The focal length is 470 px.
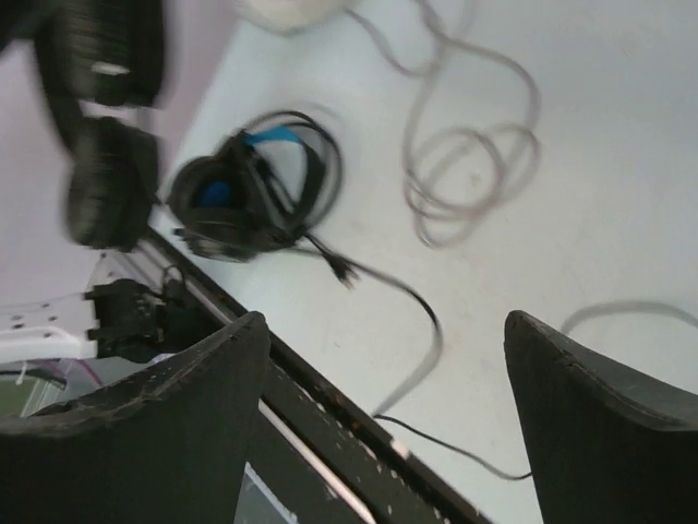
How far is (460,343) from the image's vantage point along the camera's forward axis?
1.467 feet

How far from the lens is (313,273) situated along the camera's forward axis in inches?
22.43

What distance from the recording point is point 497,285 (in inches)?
17.16

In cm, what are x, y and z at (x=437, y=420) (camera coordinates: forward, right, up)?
(44.6, 8.6, -15.3)

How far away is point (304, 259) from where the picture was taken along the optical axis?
0.582 m

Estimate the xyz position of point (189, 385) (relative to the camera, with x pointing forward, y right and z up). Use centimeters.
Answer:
(9.3, -3.1, -2.4)

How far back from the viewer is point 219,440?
109 mm

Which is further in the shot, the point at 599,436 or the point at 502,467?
the point at 502,467

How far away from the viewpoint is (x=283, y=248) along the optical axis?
58.2cm

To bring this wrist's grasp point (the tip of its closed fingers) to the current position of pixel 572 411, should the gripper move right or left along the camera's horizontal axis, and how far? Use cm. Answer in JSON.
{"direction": "right", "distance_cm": 3.3}

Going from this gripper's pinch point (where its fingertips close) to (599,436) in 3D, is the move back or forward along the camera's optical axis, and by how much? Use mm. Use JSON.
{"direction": "back", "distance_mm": 71}

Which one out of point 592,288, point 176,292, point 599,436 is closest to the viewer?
point 599,436

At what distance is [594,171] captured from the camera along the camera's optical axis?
1.319 ft

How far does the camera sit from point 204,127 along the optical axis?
0.752 meters

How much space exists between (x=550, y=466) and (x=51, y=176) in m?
0.833

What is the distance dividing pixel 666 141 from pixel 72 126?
0.448 meters

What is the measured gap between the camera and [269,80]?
0.682 m

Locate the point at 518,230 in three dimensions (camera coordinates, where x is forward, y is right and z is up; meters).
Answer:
(0.433, 0.161, 0.029)

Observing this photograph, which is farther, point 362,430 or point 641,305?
point 362,430

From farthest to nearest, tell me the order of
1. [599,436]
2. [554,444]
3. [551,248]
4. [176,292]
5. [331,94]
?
[176,292] > [331,94] > [551,248] > [554,444] > [599,436]

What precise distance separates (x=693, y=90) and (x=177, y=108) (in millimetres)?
744

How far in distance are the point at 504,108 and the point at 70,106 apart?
1.219 feet

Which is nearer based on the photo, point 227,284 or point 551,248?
point 551,248

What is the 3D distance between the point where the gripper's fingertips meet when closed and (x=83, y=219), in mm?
169

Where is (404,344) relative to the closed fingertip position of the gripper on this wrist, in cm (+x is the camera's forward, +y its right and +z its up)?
(33.3, 4.6, -6.7)

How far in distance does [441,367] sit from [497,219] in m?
0.154

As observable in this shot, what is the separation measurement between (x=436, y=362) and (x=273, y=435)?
0.225 metres
